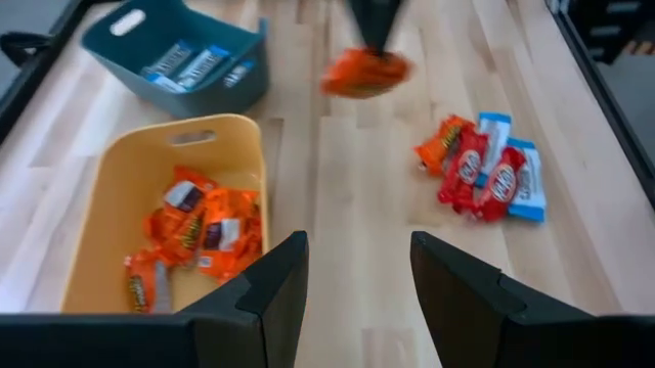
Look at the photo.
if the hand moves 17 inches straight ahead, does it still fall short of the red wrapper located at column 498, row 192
No
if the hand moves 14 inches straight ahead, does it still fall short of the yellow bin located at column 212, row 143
No
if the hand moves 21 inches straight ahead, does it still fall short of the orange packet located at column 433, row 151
No
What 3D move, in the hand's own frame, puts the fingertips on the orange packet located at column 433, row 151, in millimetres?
93 millimetres right, 25 millimetres down, 231 millimetres forward
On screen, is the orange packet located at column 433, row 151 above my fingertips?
Yes
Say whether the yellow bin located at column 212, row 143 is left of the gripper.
Yes
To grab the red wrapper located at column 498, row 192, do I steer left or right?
Right
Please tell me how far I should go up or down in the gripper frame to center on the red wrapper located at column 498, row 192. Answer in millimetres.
52 millimetres down
